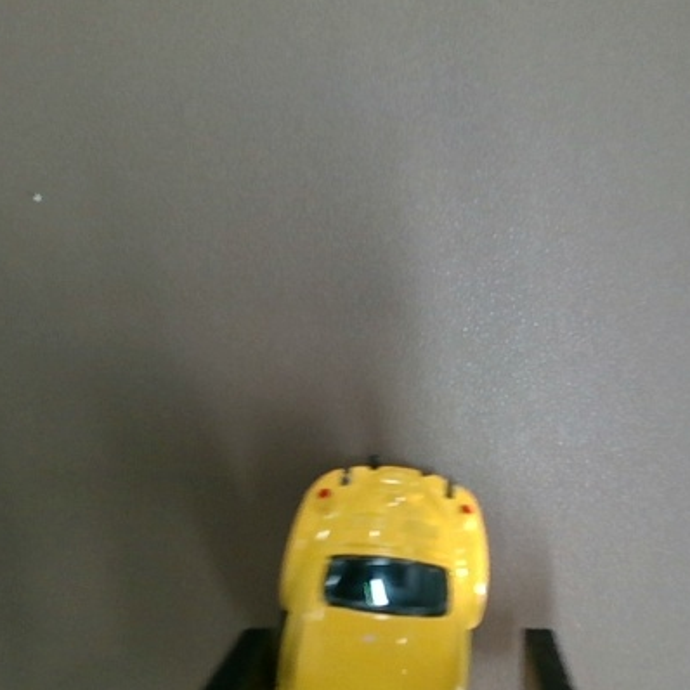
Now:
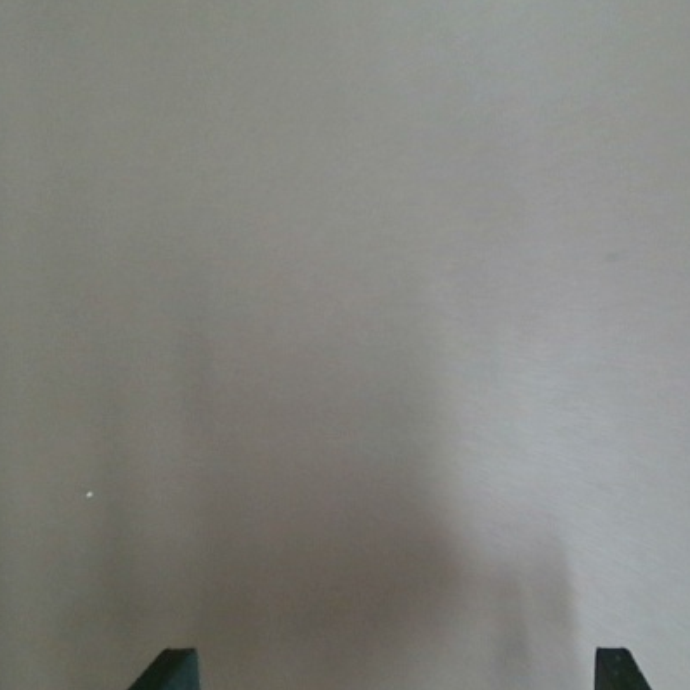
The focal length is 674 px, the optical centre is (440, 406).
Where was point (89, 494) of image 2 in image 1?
[36, 198]
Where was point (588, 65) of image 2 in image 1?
out of view
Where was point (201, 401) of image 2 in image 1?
[184, 65]
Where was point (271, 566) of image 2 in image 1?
[293, 291]
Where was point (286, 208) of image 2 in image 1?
out of view
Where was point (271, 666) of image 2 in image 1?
[299, 420]
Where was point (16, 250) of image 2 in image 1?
out of view
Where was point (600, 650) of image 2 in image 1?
on the gripper
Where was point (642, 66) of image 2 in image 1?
out of view
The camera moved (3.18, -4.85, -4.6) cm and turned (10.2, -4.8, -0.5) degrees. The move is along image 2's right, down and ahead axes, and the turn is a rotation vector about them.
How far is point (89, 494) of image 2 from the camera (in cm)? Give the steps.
Same point in image 1: (36, 198)
Lens distortion: small
Corrected for the turn = (36, 198) rotated by (-10.2, 4.8, 0.5) degrees = (123, 327)
Parallax in y = 327 - 494 = -167 px
Pixels from centre = 327 - 406 = -79 px
Depth = (focal length × move down - pixels from centre × move ahead) / parallax = (674 × (-4.85) - (-79) × (-4.6)) / (-167) = (-3268.9 - 363.4) / (-167) = -3632.3 / (-167) = 21.8 cm
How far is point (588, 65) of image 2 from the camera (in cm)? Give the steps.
Same point in image 1: out of view, so can't triangulate
Estimated depth ≈ 22.6 cm
